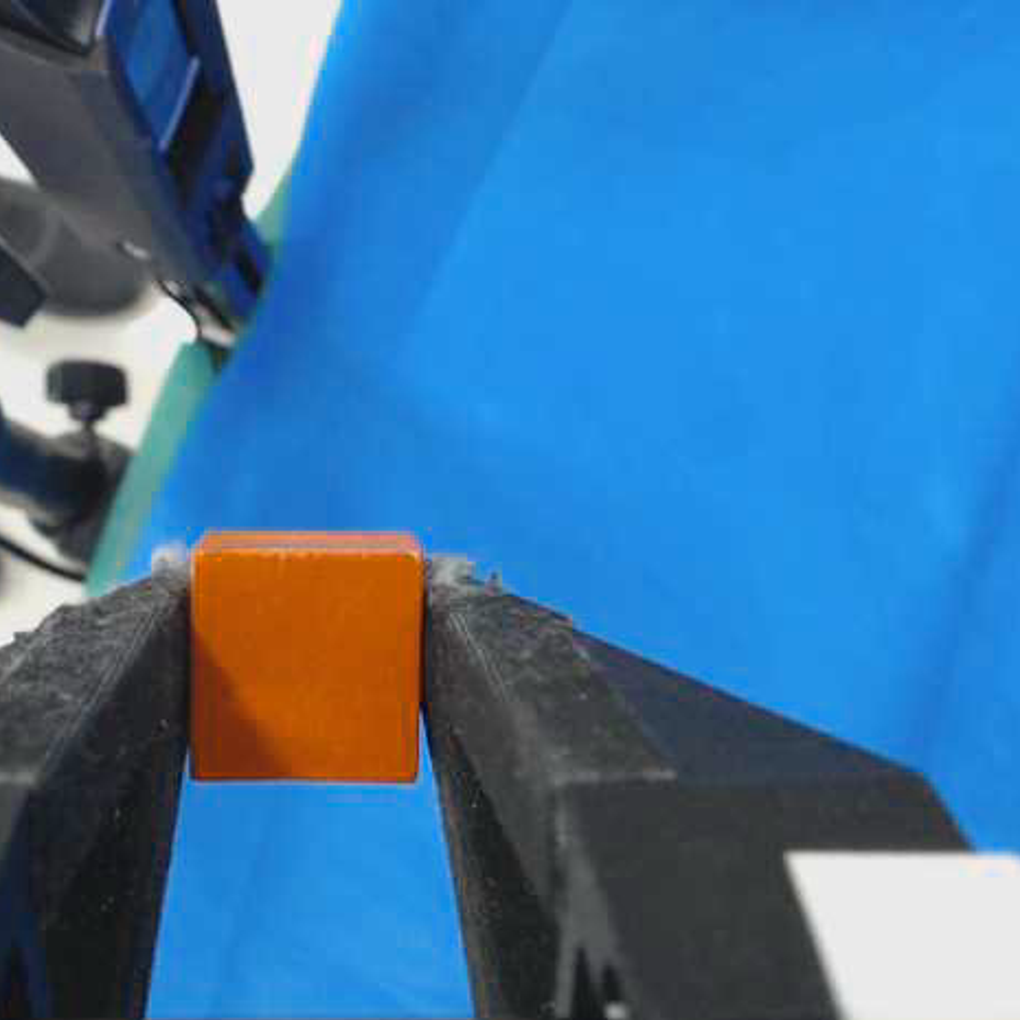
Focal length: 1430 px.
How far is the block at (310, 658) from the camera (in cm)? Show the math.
True span ≈ 2.3 cm
Edges: (191, 658), (424, 658)
Span in pixels = 424 − 191 = 233 px
Depth = focal length × true span / span in pixels = 1430 × 2.3 / 233 = 14.1 cm
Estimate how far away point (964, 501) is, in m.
0.409
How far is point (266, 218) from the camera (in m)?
0.418
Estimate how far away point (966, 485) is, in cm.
40.9
